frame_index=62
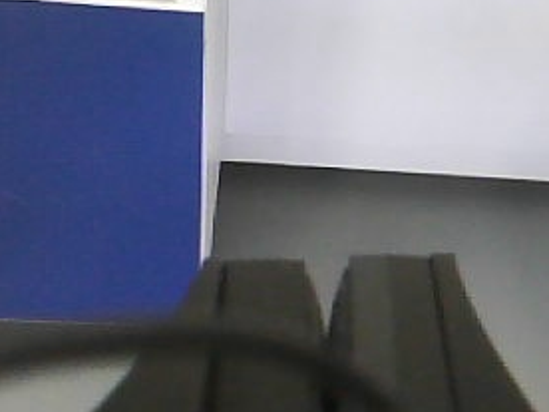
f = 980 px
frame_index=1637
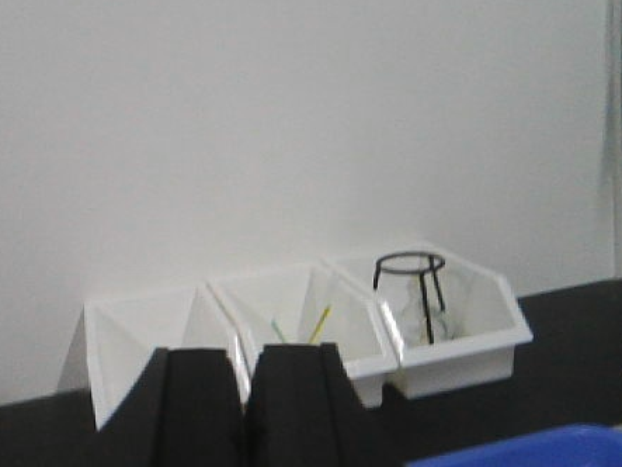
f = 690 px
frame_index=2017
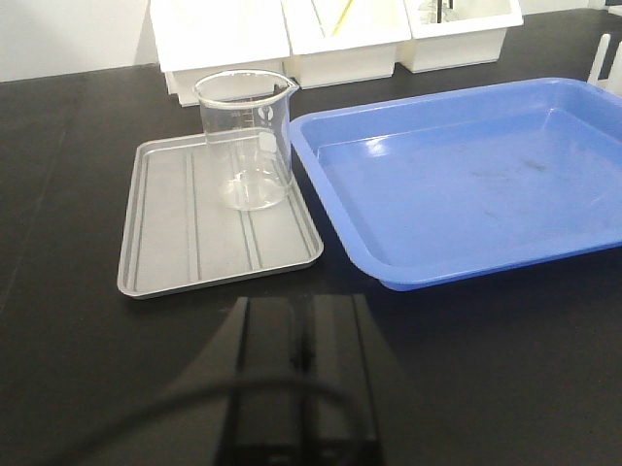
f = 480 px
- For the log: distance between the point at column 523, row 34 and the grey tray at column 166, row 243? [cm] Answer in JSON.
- {"result_cm": 70}
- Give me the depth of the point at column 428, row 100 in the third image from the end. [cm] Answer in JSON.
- {"result_cm": 137}
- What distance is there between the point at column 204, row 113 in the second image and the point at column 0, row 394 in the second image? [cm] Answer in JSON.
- {"result_cm": 43}
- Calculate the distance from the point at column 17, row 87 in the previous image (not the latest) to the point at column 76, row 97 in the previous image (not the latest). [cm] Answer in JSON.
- {"result_cm": 7}
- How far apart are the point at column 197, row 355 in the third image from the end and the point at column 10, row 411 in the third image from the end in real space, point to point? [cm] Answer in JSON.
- {"result_cm": 122}
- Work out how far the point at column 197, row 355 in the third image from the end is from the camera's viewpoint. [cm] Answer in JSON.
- {"result_cm": 9}
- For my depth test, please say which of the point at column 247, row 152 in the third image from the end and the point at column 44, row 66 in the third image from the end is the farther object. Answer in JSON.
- {"result": "point at column 247, row 152 in the third image from the end"}
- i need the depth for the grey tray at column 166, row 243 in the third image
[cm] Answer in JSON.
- {"result_cm": 38}
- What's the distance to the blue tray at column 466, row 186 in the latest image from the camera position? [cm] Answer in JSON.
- {"result_cm": 43}
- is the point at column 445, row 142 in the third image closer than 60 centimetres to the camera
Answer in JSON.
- {"result": true}
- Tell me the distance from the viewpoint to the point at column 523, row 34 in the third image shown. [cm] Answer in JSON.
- {"result_cm": 79}
